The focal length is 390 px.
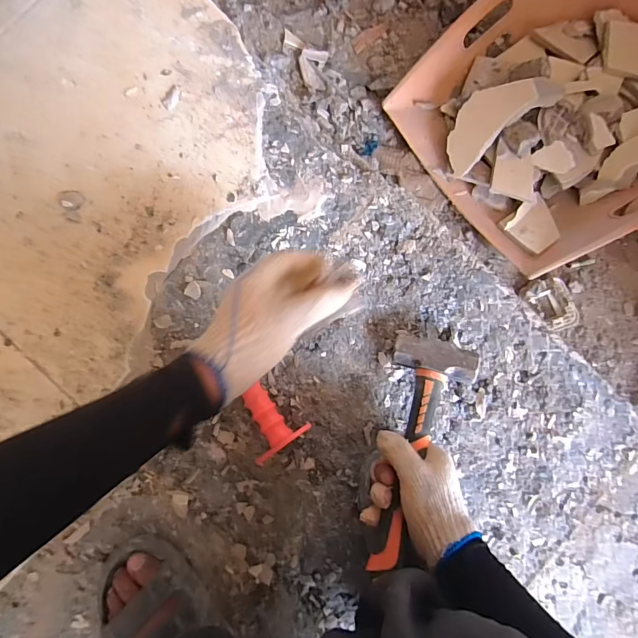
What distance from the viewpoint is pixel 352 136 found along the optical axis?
637 millimetres

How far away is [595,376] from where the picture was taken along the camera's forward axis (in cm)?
55.1

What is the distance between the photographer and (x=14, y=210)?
50.5cm

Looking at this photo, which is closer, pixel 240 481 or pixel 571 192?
pixel 240 481

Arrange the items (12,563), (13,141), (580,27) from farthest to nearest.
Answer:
(580,27)
(13,141)
(12,563)

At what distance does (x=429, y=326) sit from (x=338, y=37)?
521 mm

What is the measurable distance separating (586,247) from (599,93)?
0.233m

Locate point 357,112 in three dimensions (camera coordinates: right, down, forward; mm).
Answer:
(64, -348, 645)

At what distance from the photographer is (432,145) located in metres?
0.629

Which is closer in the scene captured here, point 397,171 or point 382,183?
point 382,183

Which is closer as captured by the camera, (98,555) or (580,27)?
(98,555)

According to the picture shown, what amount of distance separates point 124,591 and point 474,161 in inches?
29.58

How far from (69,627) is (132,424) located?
418mm

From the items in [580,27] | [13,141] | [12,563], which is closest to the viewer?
[12,563]

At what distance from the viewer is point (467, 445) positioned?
0.544 metres

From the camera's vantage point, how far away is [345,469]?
53.7cm

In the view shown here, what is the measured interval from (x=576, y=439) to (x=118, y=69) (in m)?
0.800

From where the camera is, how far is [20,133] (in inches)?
20.06

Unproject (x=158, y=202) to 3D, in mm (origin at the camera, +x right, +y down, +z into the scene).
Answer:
(-214, -155, 515)

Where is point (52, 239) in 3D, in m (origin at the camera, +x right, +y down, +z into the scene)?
(-0.350, -0.105, 0.509)

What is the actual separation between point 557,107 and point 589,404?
433 millimetres

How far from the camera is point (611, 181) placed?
0.601m

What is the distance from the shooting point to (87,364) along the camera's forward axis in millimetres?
509
